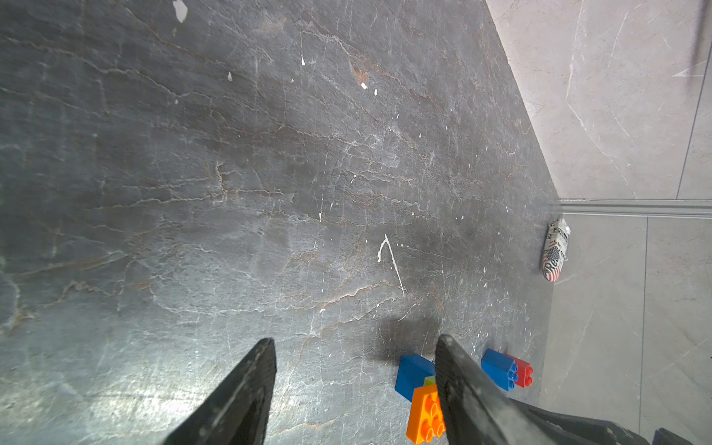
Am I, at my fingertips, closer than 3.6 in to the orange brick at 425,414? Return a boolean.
False
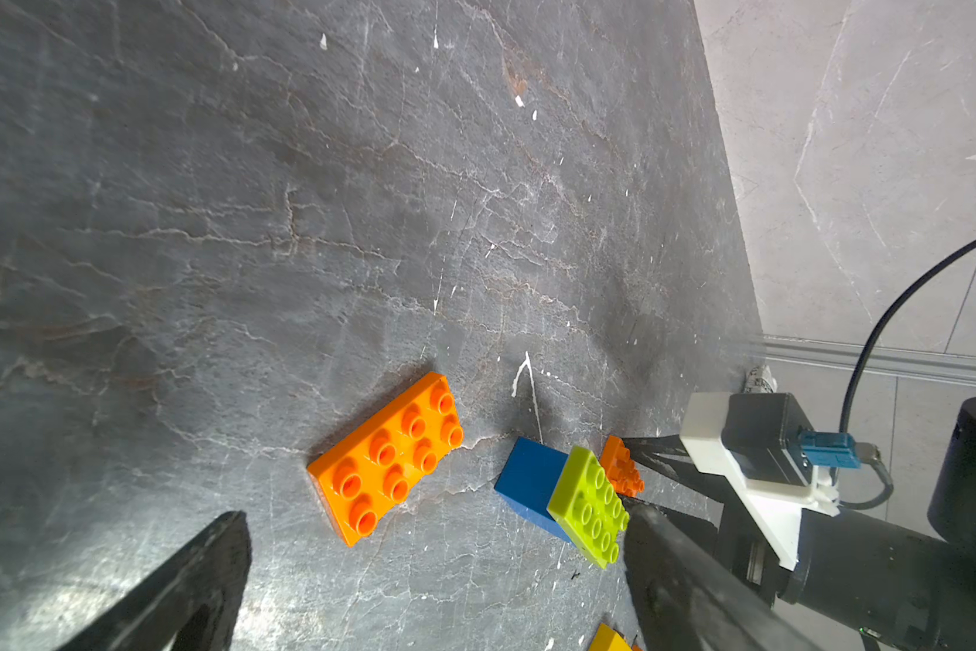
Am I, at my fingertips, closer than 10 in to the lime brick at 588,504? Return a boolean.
True
